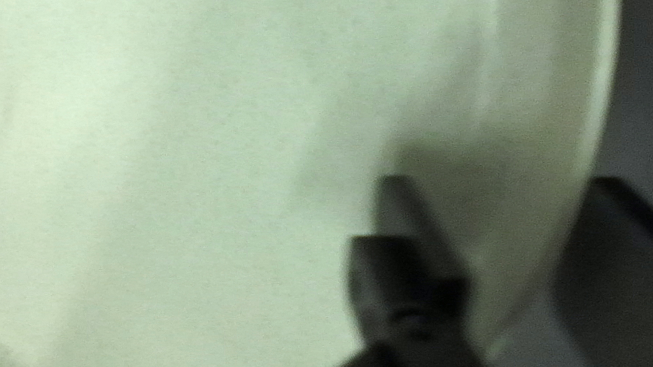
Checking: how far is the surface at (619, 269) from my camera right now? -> 14.9 cm
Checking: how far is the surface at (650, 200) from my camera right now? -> 32.9 cm
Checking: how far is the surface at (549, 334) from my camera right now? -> 35.3 cm
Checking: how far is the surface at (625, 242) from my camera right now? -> 14.8 cm
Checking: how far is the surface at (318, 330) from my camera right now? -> 19.0 cm
